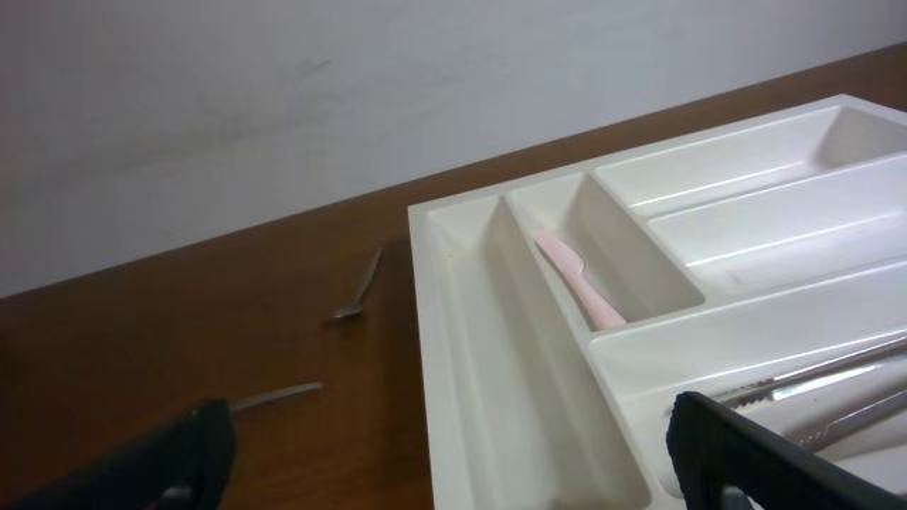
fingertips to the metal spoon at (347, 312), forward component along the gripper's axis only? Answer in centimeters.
27.6 centimeters
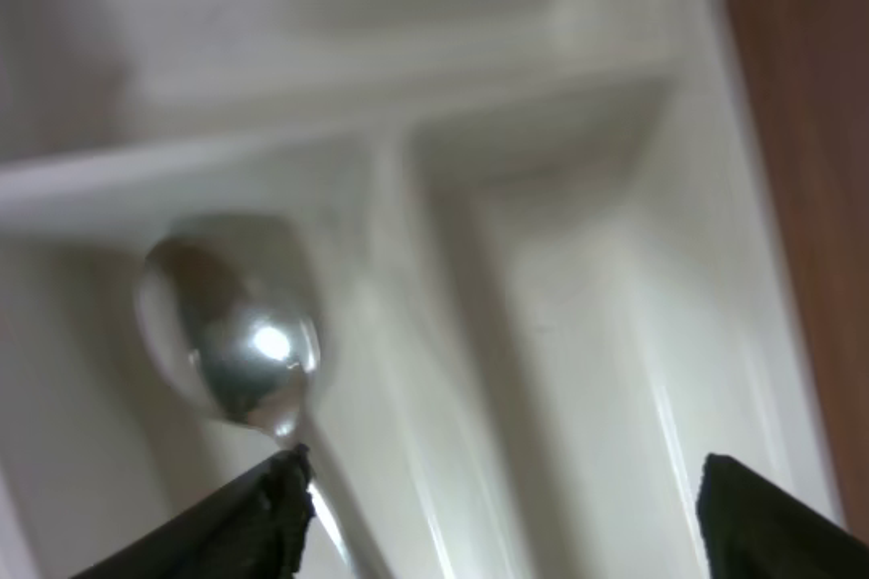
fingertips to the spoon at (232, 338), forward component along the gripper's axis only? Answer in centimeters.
6.7 centimeters
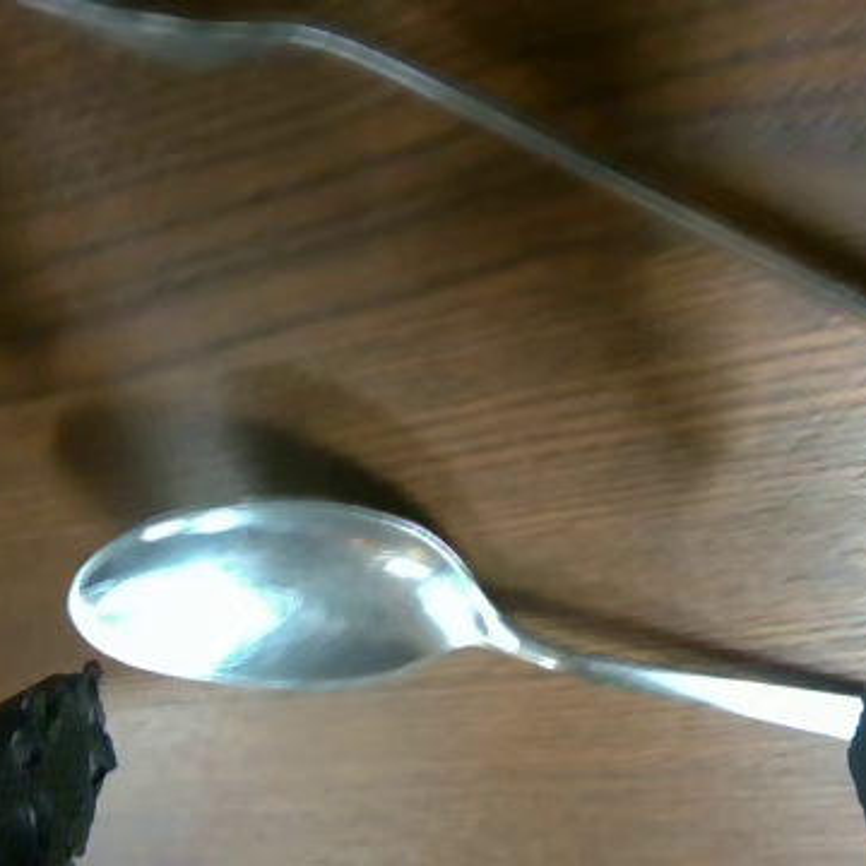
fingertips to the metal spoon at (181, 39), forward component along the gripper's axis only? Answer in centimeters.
4.7 centimeters
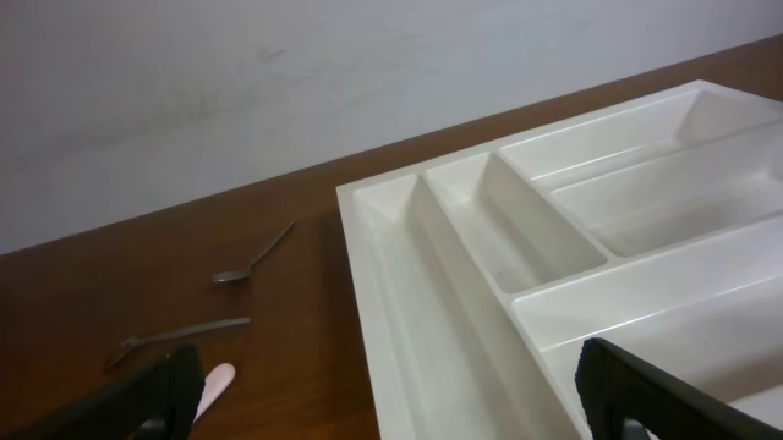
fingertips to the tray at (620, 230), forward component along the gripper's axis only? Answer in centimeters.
24.8 centimeters
